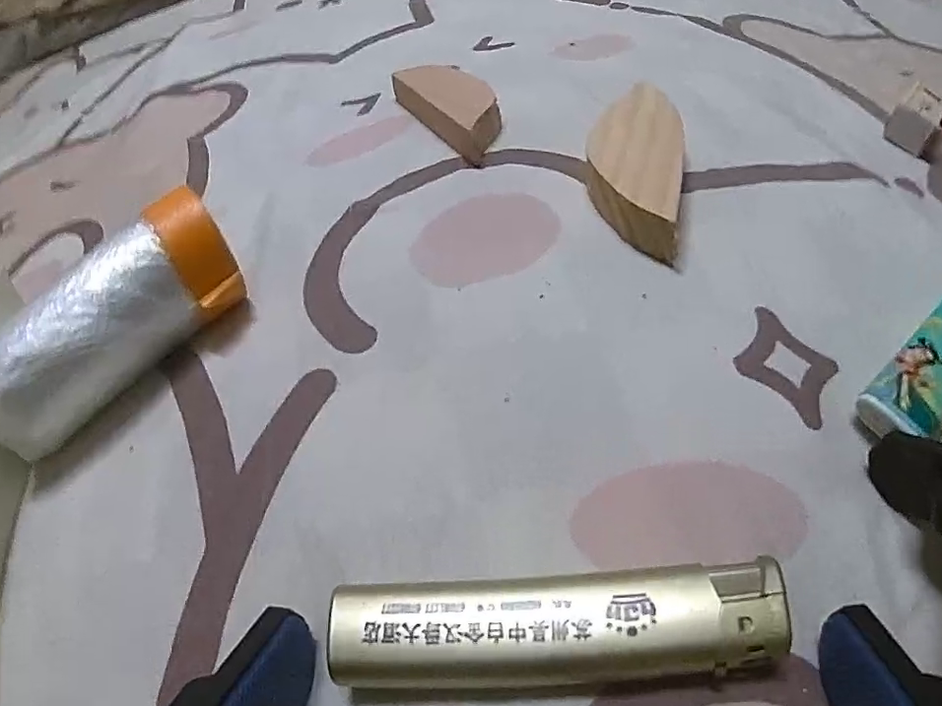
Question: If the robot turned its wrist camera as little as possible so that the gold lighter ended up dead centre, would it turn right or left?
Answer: right

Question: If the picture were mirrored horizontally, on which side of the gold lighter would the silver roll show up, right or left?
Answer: right

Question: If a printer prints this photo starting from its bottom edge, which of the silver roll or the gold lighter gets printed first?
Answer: the gold lighter

